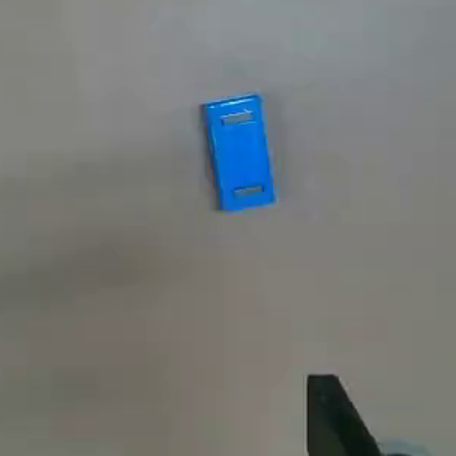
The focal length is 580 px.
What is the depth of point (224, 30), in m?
0.575
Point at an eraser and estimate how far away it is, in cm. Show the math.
Location: (237, 152)
Edges: (231, 98), (249, 209)
Span in pixels = √((249 − 231)² + (209 − 98)²) = 112 px
Real span ≈ 11.0 cm
Depth = focal length × real span ÷ span in pixels = 580 × 11.0 ÷ 112 = 57.0 cm
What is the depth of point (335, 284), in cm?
61.4
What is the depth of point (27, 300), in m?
0.620
